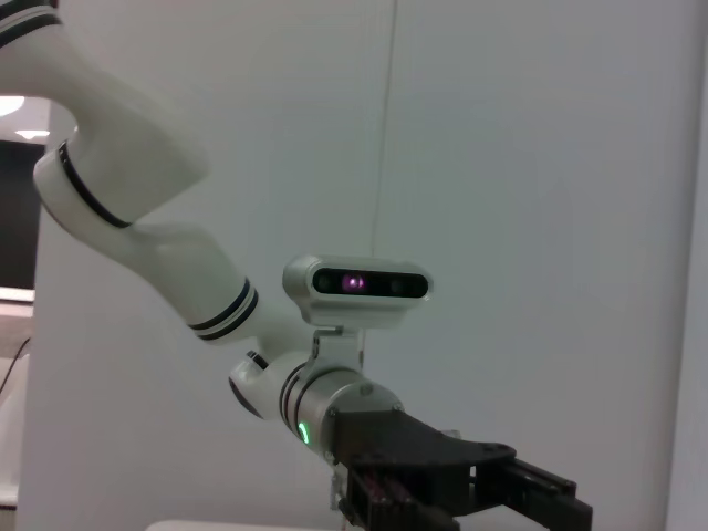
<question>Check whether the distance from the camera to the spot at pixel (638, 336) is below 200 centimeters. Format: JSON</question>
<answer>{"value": true}</answer>
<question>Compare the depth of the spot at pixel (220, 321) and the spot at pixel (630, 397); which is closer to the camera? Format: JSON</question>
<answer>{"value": "spot at pixel (220, 321)"}</answer>
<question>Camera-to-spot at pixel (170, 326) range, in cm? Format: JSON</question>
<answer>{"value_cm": 73.2}</answer>
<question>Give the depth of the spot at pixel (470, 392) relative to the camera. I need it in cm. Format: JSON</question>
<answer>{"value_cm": 74.5}</answer>
